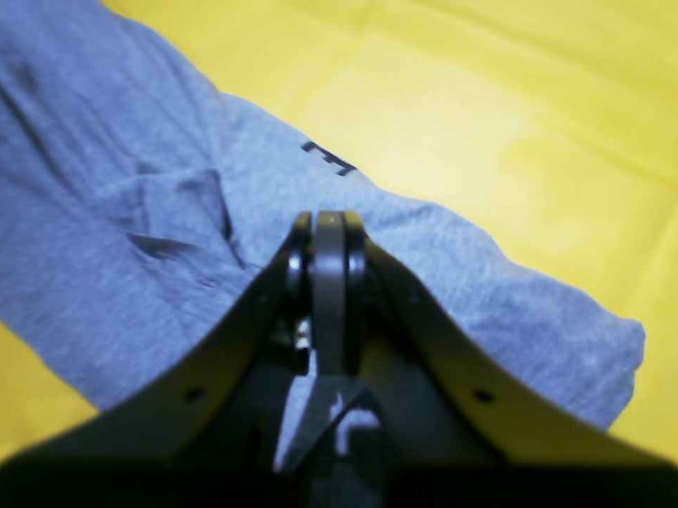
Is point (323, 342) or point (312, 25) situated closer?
point (323, 342)

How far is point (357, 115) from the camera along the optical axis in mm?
272

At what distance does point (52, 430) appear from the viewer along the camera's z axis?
0.713 feet

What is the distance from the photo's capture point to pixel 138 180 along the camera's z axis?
9.58 inches

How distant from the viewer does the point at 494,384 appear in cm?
6.1

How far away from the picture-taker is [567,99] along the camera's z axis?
0.285m

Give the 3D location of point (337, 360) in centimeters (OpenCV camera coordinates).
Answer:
(0.0, 2.8, 10.3)

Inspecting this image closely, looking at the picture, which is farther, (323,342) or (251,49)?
(251,49)

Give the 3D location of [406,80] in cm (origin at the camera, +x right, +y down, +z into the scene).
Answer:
(4.9, -12.5, 28.0)

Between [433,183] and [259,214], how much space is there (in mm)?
118

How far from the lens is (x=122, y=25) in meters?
0.270

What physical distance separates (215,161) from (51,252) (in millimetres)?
116

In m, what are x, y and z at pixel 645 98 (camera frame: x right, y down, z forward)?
(0.228, -0.116, 0.289)

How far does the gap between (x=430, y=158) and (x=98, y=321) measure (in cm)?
23.6

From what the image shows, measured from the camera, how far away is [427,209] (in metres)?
0.245

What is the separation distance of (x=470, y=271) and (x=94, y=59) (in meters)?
0.289

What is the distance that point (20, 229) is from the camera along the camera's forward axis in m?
0.240

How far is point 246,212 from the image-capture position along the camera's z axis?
0.801 ft

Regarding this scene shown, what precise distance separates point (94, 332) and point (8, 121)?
157mm

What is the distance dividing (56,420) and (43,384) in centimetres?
2.2
